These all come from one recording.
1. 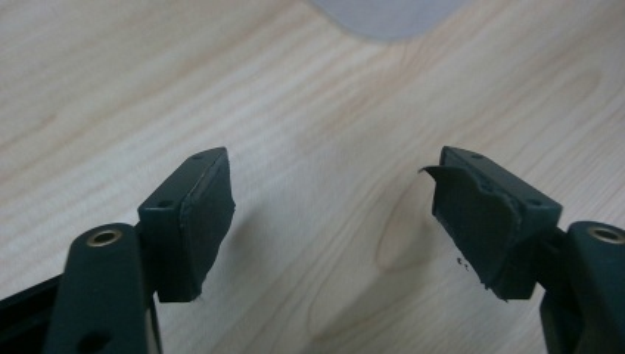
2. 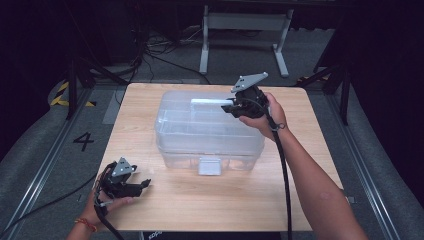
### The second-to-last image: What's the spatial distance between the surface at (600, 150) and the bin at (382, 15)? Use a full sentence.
The Euclidean distance from the surface at (600, 150) to the bin at (382, 15) measures 0.106 m.

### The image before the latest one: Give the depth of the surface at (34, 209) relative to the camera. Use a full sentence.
The surface at (34, 209) has a depth from the camera of 0.117 m.

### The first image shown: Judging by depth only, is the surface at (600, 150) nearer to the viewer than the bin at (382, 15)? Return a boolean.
True

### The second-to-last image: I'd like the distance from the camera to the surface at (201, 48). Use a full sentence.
The camera's distance to the surface at (201, 48) comes out to 0.146 m.

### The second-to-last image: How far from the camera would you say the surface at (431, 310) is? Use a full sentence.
As far as I can tell, the surface at (431, 310) is 0.100 m from the camera.

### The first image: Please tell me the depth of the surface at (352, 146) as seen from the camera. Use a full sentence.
The camera sees the surface at (352, 146) at a depth of 0.124 m.

